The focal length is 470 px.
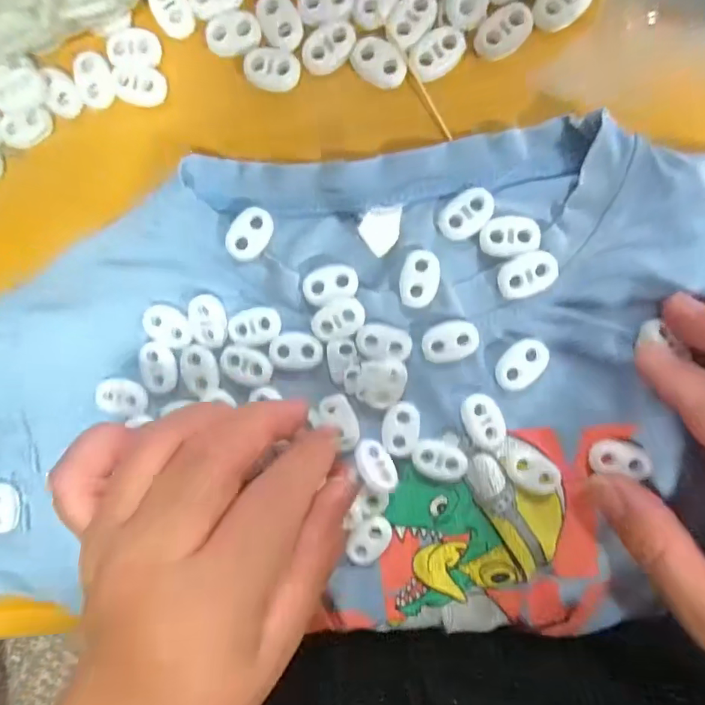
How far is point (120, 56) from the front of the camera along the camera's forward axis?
0.625ft

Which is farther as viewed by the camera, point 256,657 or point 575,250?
point 575,250

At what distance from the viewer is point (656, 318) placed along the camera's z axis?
18.0 centimetres

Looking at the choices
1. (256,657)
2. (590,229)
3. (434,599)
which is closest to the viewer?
(256,657)

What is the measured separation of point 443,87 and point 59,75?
15.6cm

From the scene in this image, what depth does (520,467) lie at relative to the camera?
0.620 feet

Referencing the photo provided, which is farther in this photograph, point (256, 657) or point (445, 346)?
point (445, 346)

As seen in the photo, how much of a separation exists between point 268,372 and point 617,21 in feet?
0.59

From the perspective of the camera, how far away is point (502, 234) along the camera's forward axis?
0.18 metres

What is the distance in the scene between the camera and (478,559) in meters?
0.20

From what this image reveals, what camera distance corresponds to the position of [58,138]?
0.658ft

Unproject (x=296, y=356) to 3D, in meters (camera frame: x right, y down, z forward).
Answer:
(-0.023, 0.002, 0.193)

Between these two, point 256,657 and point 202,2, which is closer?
point 256,657

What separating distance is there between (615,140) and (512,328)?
7.5 centimetres

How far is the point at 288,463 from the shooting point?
0.16 metres

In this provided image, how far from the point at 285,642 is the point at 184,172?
0.17 metres

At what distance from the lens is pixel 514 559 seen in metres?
0.19

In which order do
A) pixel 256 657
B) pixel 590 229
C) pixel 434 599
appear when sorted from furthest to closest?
pixel 434 599, pixel 590 229, pixel 256 657

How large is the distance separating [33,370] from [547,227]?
22.3cm

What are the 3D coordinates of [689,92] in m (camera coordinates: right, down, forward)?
(0.121, -0.094, 0.171)

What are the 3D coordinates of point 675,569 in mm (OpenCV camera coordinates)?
(110, 74, 162)

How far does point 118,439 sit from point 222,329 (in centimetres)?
5.8

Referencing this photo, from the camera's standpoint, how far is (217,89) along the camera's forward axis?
0.19m
